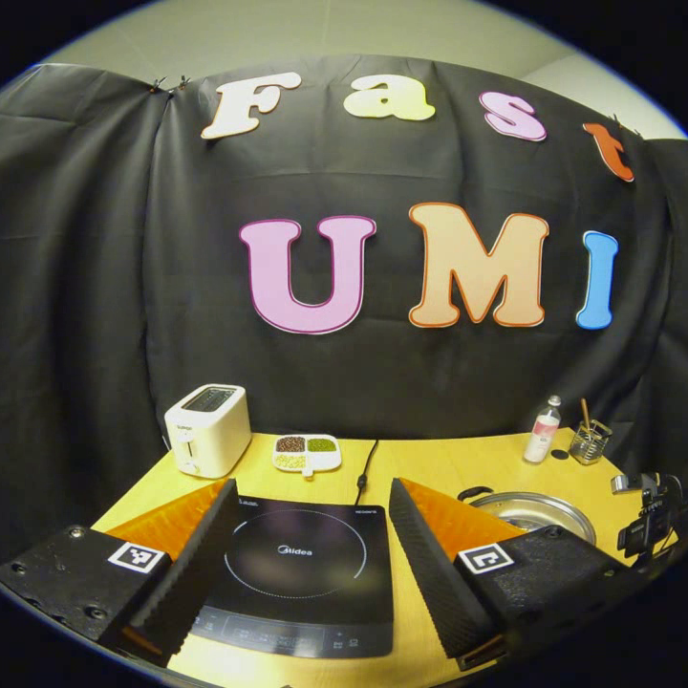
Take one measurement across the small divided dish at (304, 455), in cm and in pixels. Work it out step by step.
Real size ~ 15.4 cm
Opposite edges: (272, 456), (340, 456)
Apparent size = 340 - 272 = 68 px
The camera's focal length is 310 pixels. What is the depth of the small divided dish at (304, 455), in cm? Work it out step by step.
Distance = focal length * real size / apparent size = 310 * 15.4 / 68 = 70.2 cm
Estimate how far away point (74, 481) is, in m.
0.520
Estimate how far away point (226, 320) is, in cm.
69.8
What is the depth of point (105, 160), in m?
0.495
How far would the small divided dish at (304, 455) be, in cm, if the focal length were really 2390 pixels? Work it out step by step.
Distance = focal length * real size / apparent size = 2390 * 15.4 / 68 = 541.3 cm
